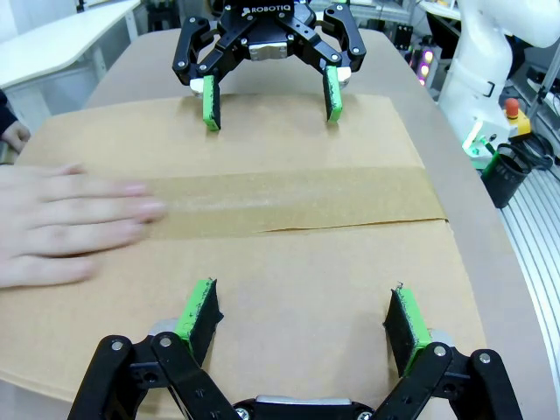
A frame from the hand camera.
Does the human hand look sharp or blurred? Blurred by motion
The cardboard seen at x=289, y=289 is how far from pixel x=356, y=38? 188 mm
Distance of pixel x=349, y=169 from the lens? 195 mm
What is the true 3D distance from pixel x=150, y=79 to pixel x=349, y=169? 422 mm
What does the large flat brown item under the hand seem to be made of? It seems to be made of cardboard.
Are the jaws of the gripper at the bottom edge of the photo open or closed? Open
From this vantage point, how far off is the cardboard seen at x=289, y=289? 150 mm
